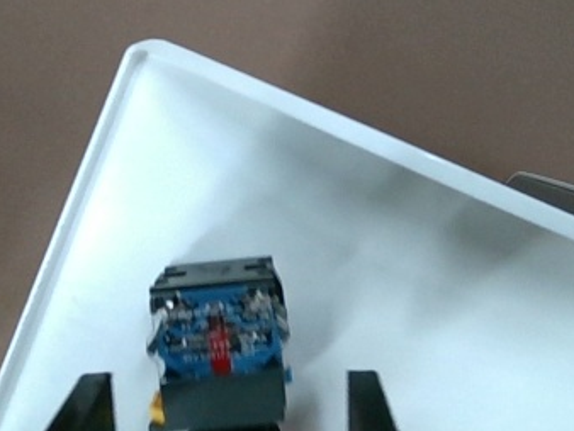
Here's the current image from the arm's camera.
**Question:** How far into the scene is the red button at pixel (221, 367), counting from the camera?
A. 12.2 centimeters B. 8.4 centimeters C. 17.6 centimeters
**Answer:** C.

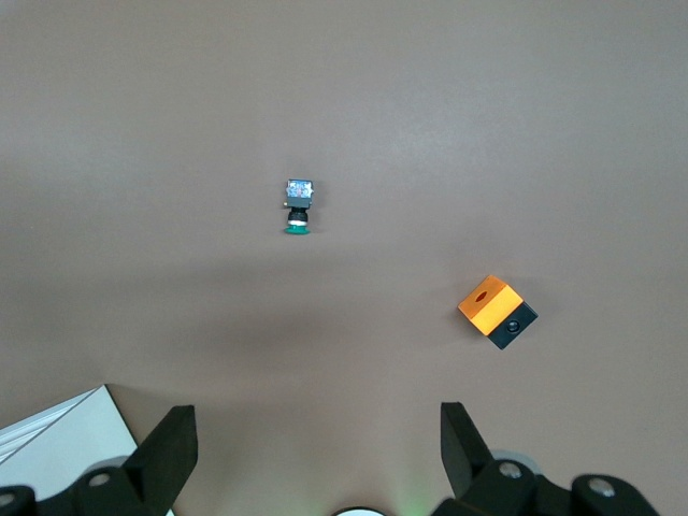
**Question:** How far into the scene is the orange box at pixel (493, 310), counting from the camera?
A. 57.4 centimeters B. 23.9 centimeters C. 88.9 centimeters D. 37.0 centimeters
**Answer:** A.

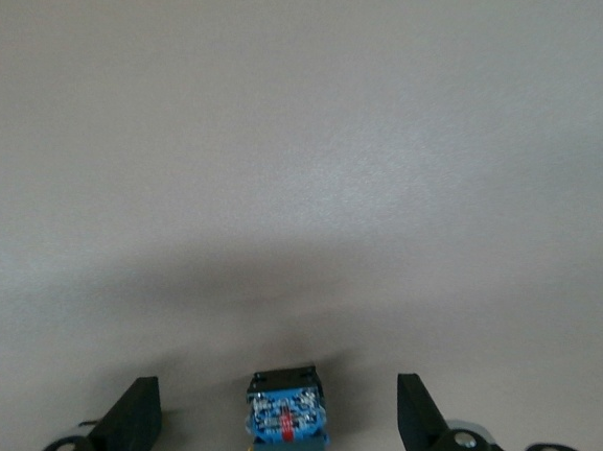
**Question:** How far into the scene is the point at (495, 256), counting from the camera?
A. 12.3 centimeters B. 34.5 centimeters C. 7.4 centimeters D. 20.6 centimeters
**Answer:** D.

